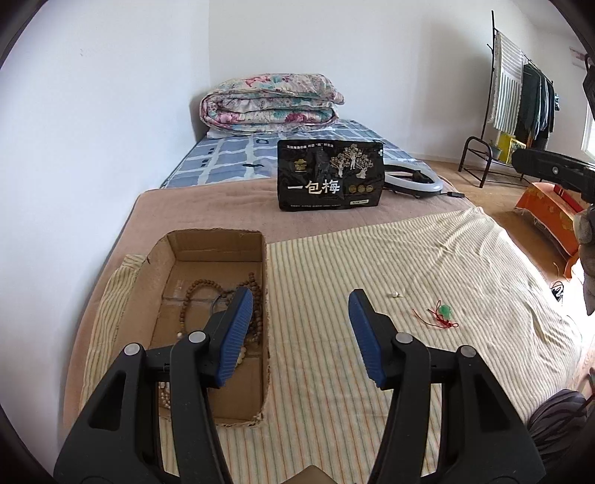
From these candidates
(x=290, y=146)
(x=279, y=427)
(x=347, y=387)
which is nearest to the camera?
(x=279, y=427)

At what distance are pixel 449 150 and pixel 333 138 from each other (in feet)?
5.147

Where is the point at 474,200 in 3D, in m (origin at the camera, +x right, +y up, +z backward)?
(1.270, 0.246, -1.283)

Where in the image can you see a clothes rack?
[521, 93]

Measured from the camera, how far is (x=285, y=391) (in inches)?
8.33

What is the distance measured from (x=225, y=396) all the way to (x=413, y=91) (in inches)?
82.50

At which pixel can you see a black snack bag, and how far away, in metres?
(329, 175), 0.470 metres

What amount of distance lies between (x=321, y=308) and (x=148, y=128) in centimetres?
69.8

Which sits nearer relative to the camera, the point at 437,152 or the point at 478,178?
the point at 478,178

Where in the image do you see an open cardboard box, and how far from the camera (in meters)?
(257, 257), 0.355 meters

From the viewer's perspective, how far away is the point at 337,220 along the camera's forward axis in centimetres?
46.6

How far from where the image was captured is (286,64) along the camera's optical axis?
1.243 meters

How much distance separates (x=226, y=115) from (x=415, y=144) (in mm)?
1613

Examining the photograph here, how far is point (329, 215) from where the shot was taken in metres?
0.483

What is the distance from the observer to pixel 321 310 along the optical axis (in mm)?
298

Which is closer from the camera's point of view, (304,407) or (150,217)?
(304,407)

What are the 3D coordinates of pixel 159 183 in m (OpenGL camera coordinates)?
(-0.465, 0.173, -0.653)

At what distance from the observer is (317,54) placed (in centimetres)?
121.9

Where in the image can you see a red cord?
(444, 322)

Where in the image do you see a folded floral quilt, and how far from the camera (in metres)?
[268,102], 1.008 metres

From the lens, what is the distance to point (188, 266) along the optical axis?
13.38 inches

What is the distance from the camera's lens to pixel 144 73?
0.438 m
